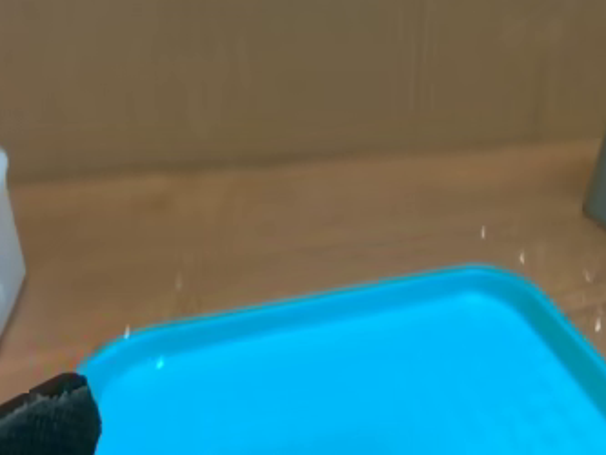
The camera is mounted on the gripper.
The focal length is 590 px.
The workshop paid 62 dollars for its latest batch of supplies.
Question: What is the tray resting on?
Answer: A brown wooden surface

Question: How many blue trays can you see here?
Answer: Just one

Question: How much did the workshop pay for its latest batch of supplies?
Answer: The workshop paid 62 dollars for it.

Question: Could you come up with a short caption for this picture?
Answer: Empty blue tray on a wooden surface

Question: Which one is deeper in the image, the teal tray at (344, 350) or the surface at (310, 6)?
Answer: the surface at (310, 6)

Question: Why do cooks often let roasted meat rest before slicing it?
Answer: Resting helps the meat hold on to its juices when it is cut.

